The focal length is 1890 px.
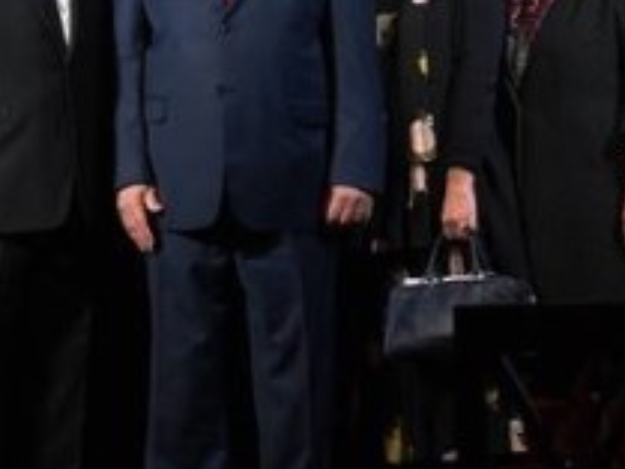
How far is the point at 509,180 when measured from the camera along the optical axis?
3400 mm

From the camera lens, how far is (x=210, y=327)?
10.2 feet

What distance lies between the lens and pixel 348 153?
312 centimetres

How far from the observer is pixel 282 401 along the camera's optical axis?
10.1ft

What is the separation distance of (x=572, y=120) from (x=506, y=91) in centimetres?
14

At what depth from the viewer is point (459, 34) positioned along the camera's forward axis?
11.0 ft

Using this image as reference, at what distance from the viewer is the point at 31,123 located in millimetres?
3155

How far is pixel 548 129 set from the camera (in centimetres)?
339

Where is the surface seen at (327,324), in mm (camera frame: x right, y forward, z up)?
(25, 3147, -149)

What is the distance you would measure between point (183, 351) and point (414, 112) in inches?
24.8

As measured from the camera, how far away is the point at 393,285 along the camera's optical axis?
3364 millimetres

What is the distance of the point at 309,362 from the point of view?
309cm

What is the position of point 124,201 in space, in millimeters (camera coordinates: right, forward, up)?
(-312, 3120, 54)

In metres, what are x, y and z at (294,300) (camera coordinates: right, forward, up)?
(-0.03, 3.10, -0.11)
